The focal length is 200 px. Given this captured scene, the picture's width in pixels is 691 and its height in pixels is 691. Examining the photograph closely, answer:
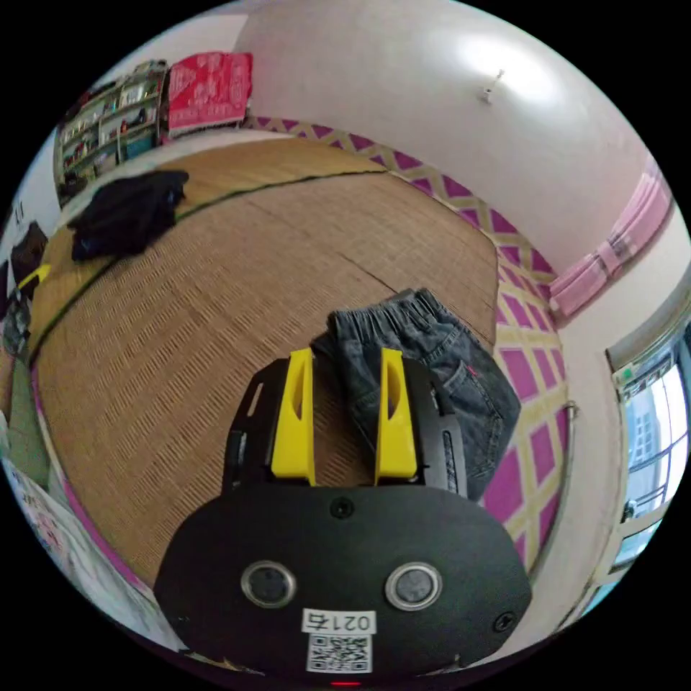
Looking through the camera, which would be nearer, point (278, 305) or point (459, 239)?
point (278, 305)

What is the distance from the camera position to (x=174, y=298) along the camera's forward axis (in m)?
0.285

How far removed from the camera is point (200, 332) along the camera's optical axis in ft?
0.912

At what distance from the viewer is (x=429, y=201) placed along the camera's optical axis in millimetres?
955

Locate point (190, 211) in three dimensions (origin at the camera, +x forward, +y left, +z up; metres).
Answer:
(0.380, 0.437, 0.389)

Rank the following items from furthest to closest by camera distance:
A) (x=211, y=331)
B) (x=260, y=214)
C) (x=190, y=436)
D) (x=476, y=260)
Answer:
(x=476, y=260)
(x=260, y=214)
(x=211, y=331)
(x=190, y=436)

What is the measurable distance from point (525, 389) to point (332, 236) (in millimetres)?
721

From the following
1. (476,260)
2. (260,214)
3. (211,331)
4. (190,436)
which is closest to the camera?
(190,436)

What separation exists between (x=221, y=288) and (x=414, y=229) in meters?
0.696

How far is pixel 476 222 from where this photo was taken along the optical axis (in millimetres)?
1051

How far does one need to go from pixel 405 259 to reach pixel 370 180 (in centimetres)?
68.5

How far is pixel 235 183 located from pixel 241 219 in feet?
0.905

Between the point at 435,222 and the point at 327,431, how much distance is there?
39.43 inches

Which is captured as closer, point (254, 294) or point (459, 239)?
point (254, 294)

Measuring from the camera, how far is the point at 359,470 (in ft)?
0.836

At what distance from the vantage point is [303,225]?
0.474 meters

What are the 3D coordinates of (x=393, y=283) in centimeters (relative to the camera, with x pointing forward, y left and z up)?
(46.9, -11.3, 16.3)

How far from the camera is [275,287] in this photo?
36.0 cm

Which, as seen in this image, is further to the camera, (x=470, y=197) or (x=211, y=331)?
(x=470, y=197)

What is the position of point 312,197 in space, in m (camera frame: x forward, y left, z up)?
(0.566, 0.115, 0.520)

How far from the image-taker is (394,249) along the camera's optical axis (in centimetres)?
54.9

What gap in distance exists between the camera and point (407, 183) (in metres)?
1.021

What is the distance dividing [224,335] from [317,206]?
20.28 inches
